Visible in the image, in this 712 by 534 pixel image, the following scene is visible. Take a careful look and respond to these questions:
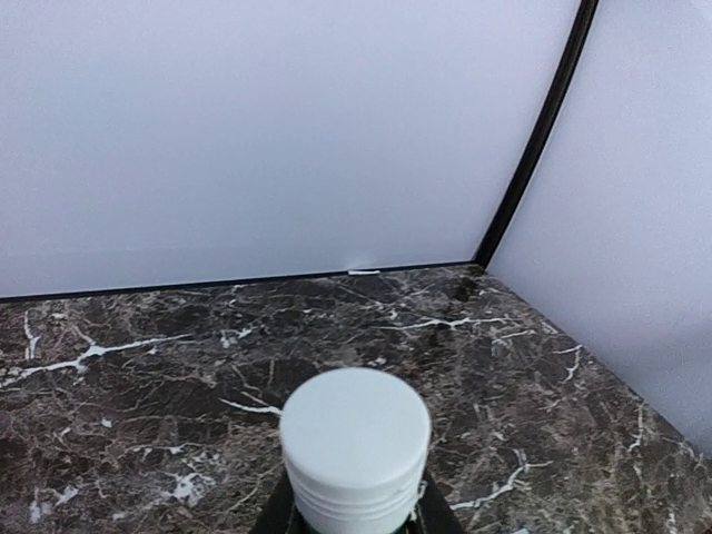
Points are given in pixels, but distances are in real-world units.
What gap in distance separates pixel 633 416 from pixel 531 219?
48.2 cm

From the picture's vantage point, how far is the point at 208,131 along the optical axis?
381 millimetres

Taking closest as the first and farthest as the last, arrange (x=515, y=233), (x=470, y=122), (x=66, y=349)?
(x=66, y=349)
(x=470, y=122)
(x=515, y=233)

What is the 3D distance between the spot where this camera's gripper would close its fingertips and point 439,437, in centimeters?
30.1

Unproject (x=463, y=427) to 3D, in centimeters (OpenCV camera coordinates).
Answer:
(12.5, 17.0, 37.4)

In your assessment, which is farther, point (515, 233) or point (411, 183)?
point (515, 233)

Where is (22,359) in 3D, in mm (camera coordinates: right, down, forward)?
(-295, 83, 254)

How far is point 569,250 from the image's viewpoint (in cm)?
72.6

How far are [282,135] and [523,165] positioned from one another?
0.58 metres

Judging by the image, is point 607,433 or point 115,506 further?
point 607,433

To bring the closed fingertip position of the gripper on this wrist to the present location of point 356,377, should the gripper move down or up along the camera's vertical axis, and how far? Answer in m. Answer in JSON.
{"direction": "up", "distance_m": 0.036}

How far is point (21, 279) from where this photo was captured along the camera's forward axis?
0.32 metres

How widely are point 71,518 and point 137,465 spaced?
2.71 inches

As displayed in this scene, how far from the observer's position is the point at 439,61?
1.655ft

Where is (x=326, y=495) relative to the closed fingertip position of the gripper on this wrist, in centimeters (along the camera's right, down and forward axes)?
(-0.5, -2.1, -4.4)

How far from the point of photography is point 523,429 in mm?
394

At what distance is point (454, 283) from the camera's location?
0.69m

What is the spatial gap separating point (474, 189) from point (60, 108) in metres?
0.70

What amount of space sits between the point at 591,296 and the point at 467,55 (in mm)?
536

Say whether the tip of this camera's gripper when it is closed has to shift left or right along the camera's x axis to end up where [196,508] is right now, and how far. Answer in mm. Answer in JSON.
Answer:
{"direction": "left", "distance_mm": 109}

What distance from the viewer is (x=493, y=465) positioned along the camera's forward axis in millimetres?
336

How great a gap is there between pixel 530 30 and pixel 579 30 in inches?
7.14

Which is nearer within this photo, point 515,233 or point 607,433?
point 607,433

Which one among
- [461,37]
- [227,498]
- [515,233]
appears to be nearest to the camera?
[227,498]

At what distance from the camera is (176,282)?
0.45 metres

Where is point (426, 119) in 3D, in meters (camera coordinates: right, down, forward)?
(0.124, -0.231, 0.553)

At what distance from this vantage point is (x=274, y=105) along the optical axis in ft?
1.34
